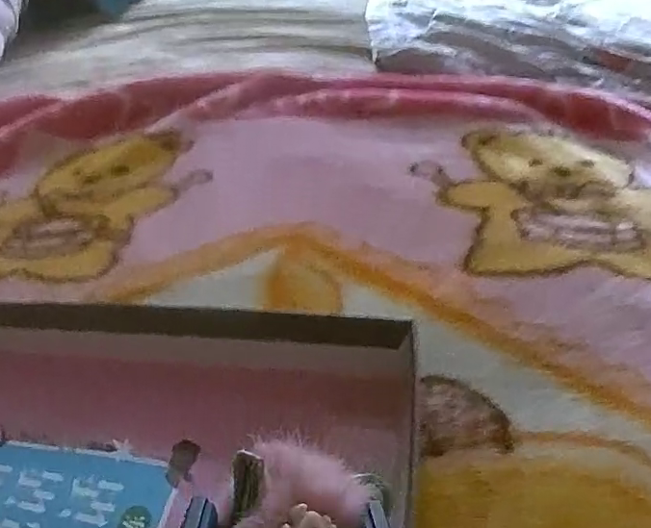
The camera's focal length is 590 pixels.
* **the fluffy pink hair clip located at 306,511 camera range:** 0.105 meters
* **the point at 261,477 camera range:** 0.110 meters
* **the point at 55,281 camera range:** 0.369 meters
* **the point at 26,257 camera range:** 0.398 meters
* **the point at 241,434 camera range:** 0.260 meters
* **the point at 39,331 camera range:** 0.301 meters
